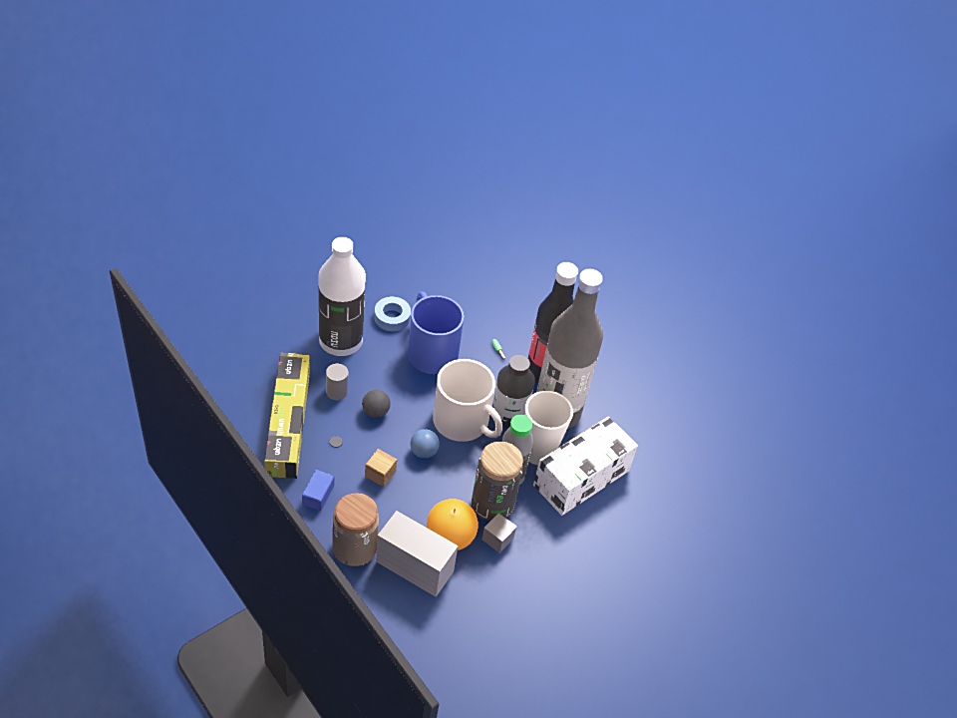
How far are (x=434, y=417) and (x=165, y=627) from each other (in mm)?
495

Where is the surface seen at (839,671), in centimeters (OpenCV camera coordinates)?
(49.0, 42.3, 159.9)

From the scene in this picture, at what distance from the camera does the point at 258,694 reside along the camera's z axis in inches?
58.54

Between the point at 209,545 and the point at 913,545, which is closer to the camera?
the point at 209,545

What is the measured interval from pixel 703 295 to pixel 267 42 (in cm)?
100.9

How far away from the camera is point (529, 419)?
1655 mm

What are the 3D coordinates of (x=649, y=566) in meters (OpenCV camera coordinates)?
(0.242, 0.295, 1.673)

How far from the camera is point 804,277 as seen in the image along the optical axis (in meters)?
2.075

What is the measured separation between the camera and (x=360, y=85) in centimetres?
228.7

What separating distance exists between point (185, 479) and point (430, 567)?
1.181 ft

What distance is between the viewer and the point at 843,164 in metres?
2.284

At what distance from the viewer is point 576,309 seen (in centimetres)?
163.7

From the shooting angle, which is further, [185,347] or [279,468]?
[185,347]

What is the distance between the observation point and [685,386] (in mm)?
1890

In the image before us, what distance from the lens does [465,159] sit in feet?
7.160

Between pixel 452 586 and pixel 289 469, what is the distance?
288 mm

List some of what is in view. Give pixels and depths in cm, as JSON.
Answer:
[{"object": "jar", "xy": [496, 481], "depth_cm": 161.3}, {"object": "ball", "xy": [425, 444], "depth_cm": 172.0}]

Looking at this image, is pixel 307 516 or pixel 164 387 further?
pixel 307 516
